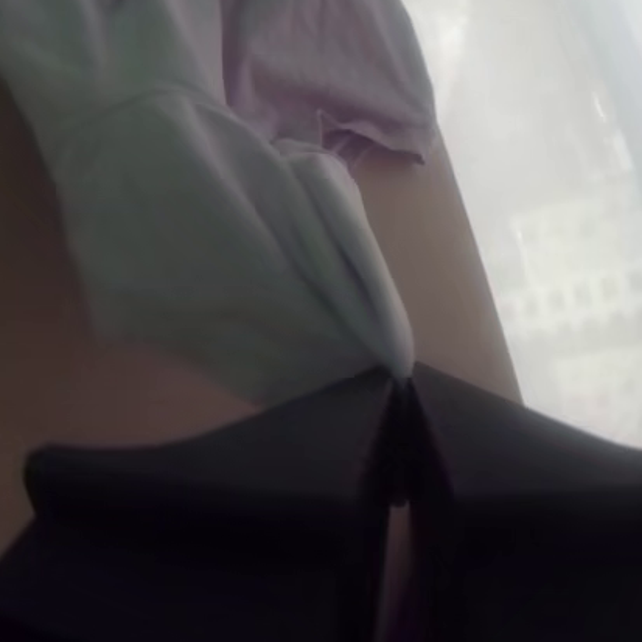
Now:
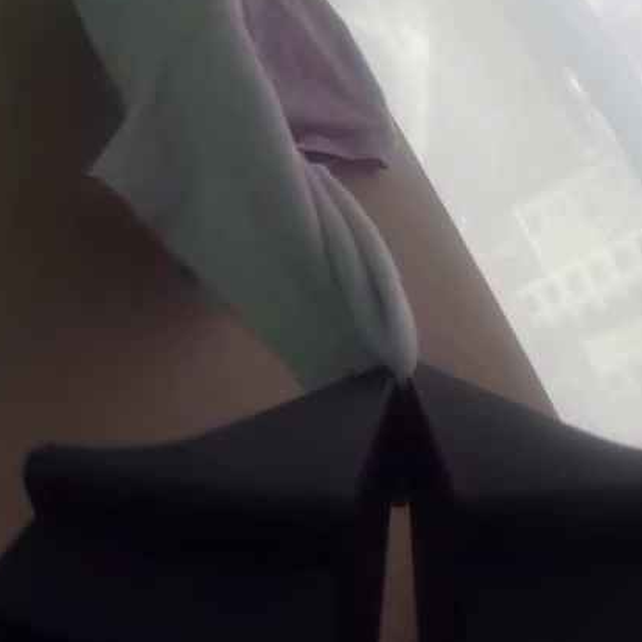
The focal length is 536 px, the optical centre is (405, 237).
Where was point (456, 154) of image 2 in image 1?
[472, 153]
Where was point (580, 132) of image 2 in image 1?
[597, 158]
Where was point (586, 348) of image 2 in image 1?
[560, 366]
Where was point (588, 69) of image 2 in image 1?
[617, 98]
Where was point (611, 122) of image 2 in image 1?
[629, 154]
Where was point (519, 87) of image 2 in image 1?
[547, 102]
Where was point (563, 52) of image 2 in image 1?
[597, 76]
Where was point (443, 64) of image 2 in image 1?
[478, 63]
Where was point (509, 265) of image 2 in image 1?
[501, 270]
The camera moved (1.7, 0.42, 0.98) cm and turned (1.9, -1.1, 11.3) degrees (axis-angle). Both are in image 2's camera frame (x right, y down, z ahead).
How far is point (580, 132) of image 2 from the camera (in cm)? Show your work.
Match in image 1: (597, 158)
Lens distortion: too large to triangulate
Depth ≈ 66.8 cm
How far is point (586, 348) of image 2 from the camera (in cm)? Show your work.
Match in image 1: (560, 366)
Lens distortion: too large to triangulate
Depth ≈ 72.0 cm
